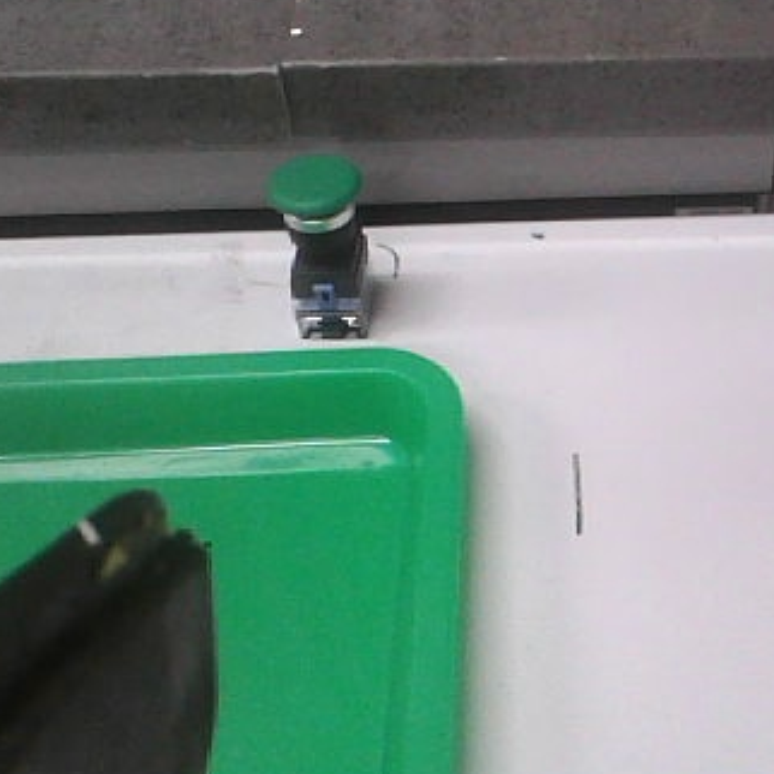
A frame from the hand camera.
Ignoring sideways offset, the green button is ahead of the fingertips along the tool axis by 360mm.
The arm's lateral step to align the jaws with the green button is 106mm to the left.
